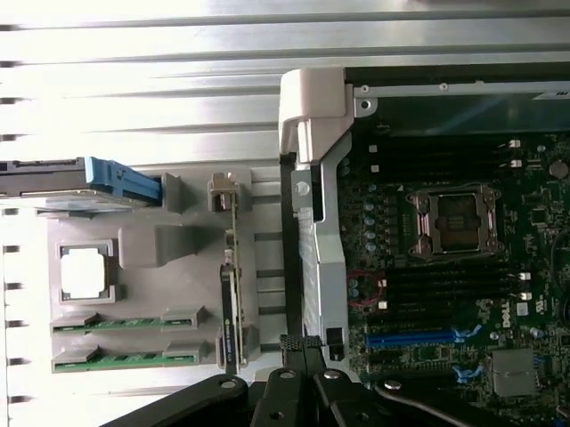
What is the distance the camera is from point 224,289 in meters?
0.296

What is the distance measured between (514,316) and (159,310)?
37.3cm

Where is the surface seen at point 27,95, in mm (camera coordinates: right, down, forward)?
(-280, -133, 377)

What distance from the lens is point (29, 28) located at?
38.0 centimetres

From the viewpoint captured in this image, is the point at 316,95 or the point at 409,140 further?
the point at 409,140

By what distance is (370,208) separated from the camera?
14.04 inches

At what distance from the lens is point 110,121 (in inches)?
14.88

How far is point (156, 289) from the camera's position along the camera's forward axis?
367 mm

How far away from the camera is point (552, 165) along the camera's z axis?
1.199 feet

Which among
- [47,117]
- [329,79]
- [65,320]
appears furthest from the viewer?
[47,117]

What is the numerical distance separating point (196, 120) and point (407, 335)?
0.317 metres

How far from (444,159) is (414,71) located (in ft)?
0.578

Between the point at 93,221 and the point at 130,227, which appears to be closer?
the point at 130,227

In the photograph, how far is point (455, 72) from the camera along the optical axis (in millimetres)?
217

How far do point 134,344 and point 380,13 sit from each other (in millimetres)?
452

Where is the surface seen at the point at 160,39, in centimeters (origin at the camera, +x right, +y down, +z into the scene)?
(-13.6, -19.6, 38.2)

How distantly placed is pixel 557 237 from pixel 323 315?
0.301 m

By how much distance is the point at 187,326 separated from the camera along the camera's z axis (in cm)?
34.6

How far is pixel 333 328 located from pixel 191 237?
19.5 centimetres

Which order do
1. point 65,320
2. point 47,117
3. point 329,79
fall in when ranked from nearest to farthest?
point 329,79, point 65,320, point 47,117

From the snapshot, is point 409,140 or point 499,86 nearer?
point 499,86

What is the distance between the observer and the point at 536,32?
0.399 meters

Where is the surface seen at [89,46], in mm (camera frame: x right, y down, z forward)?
(-213, -188, 380)
